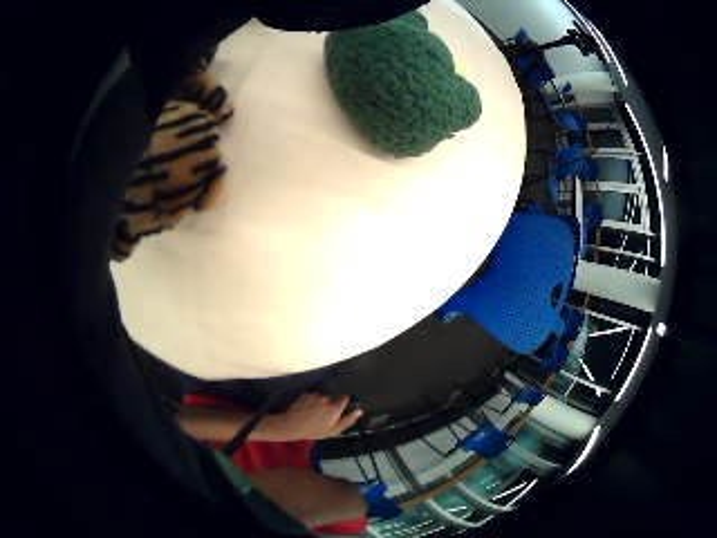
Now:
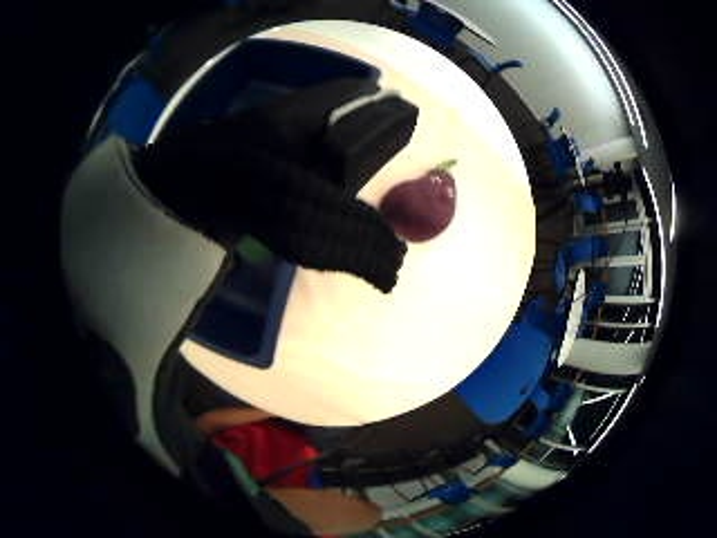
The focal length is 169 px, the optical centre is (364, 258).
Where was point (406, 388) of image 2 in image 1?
[345, 257]
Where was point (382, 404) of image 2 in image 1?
[294, 306]
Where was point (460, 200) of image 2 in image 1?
out of view
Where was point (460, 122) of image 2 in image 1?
out of view
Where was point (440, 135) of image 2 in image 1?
out of view
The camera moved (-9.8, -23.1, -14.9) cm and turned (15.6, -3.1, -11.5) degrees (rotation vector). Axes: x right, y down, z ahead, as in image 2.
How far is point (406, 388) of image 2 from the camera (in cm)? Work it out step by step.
Match in image 1: (345, 257)
Lens distortion: too large to triangulate
Depth by eye ≈ 28.3 cm
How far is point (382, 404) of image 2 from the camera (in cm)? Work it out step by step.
Match in image 1: (294, 306)
Lens distortion: too large to triangulate
Depth by eye ≈ 27.0 cm
